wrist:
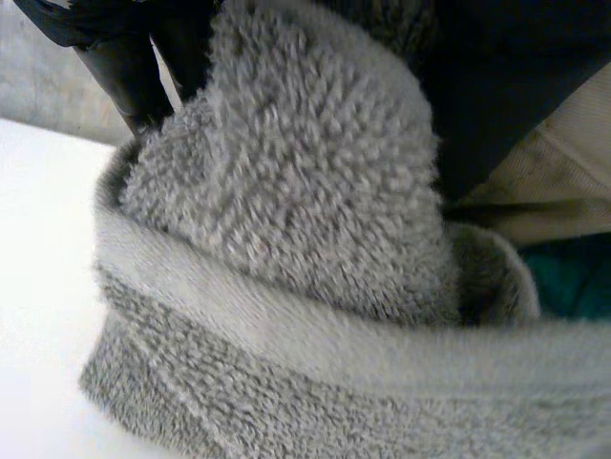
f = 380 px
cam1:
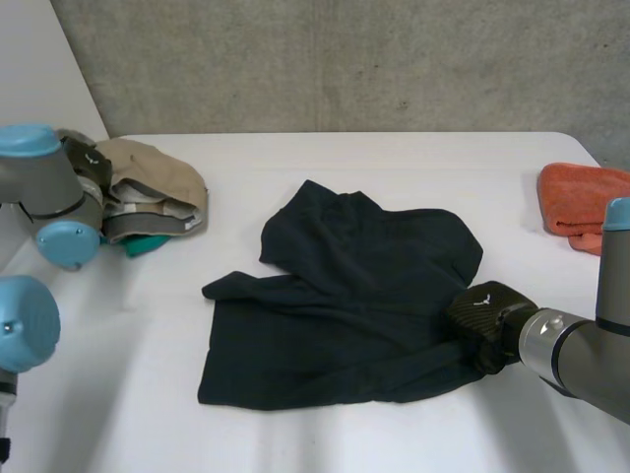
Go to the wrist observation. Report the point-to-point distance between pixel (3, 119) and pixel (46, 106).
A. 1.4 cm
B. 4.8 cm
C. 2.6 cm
B
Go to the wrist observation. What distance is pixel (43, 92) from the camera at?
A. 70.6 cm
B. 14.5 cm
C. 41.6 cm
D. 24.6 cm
C
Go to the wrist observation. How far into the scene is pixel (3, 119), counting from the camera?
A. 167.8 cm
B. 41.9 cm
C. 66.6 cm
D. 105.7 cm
B
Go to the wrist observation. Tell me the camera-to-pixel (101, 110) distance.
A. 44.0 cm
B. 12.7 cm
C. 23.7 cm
A
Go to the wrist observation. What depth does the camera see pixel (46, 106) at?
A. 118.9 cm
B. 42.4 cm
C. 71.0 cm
B
